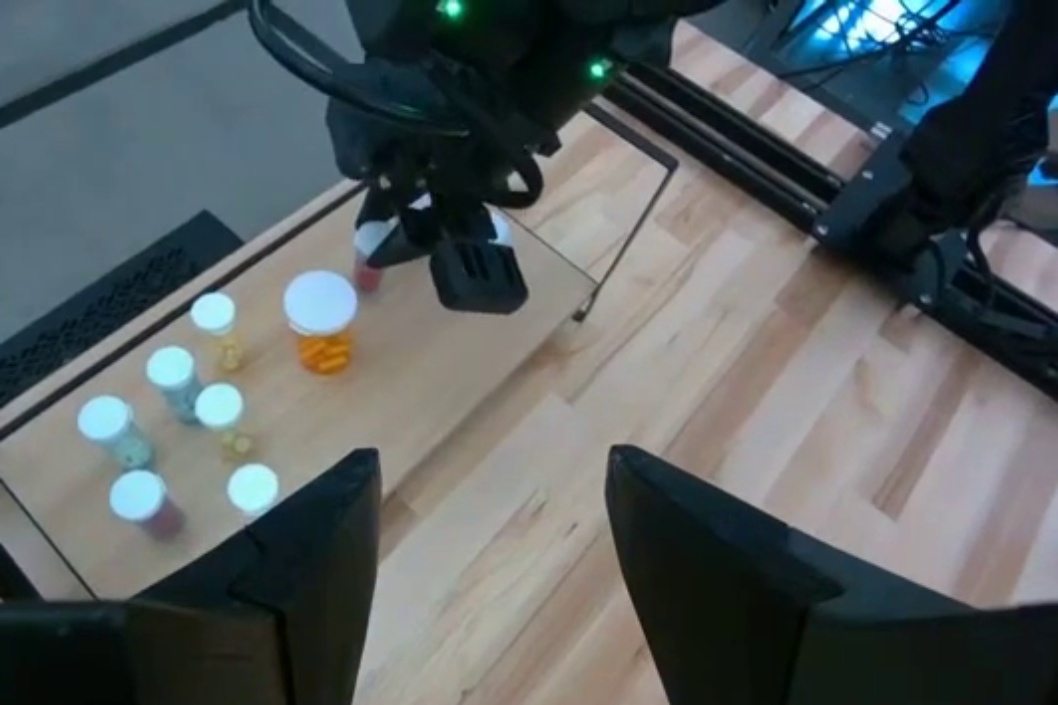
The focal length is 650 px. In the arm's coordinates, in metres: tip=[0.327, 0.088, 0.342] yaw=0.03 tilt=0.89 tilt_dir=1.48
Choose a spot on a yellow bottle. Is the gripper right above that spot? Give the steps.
Yellow bottle: pixel (214, 311)
Going straight down, the gripper lands at: (375, 672)
Error right in the image ~ -0.114 m
Error up in the image ~ 0.192 m
Image right, in the arm's axes = (cos(yaw), sin(yaw)) = (cos(0.03), sin(0.03)) = (1.000, 0.030)
Image up, in the arm's axes = (-sin(yaw), cos(yaw)) = (-0.030, 1.000)
Move = error right * image right + error up * image up = -0.114 * (1.000, 0.030) + 0.192 * (-0.030, 1.000) = (-0.120, 0.189) m
New position = tip + move = (0.327, 0.088) + (-0.120, 0.189) = (0.207, 0.277) m
Length of the move = sqrt((-0.120)**2 + 0.189**2) = 0.224 m
Lined up (within 0.02 m)? 0.224 >= 0.02, so no
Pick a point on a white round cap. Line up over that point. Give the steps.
White round cap: pixel (319, 299)
Going straight down, the gripper lands at: (375, 672)
Error right in the image ~ -0.051 m
Error up in the image ~ 0.202 m
Image right, in the arm's axes = (cos(yaw), sin(yaw)) = (cos(0.03), sin(0.03)) = (1.000, 0.030)
Image up, in the arm's axes = (-sin(yaw), cos(yaw)) = (-0.030, 1.000)
Move = error right * image right + error up * image up = -0.051 * (1.000, 0.030) + 0.202 * (-0.030, 1.000) = (-0.057, 0.200) m
New position = tip + move = (0.327, 0.088) + (-0.057, 0.200) = (0.270, 0.288) m
Length of the move = sqrt((-0.057)**2 + 0.200**2) = 0.208 m
Lined up before moving (within 0.02 m)? 0.208 >= 0.02, so no
